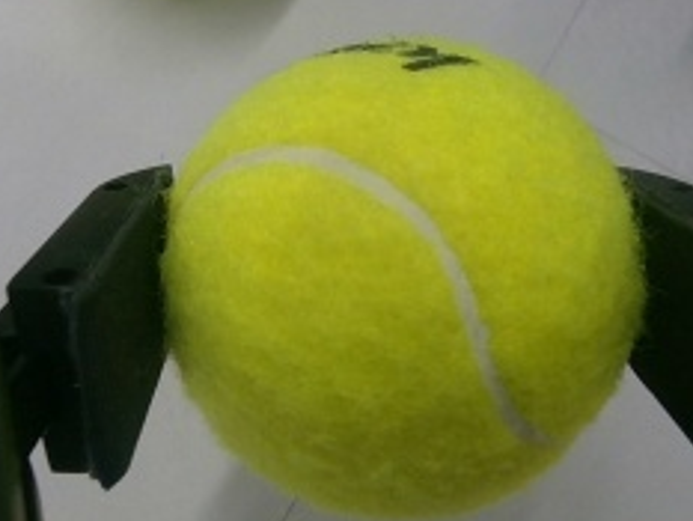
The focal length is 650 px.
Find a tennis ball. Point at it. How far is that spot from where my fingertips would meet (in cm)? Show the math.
Where the fingertips would meet: at (375, 240), depth ≈ 10.8 cm
Tennis ball: at (403, 269), depth ≈ 7.7 cm
Ahead = object depth - fingertip depth = 7.7 - 10.8 = -3.1 cm
Right of the fingertips ≈ 0.2 cm
Down from the fingertips ≈ 0.5 cm
Total distance = √(ahead² + right² + down²) = √((-3.1)² + 0.2² + 0.5²) = 3.1 cm
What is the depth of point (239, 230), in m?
0.083
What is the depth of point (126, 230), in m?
0.087
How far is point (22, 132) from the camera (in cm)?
18.5
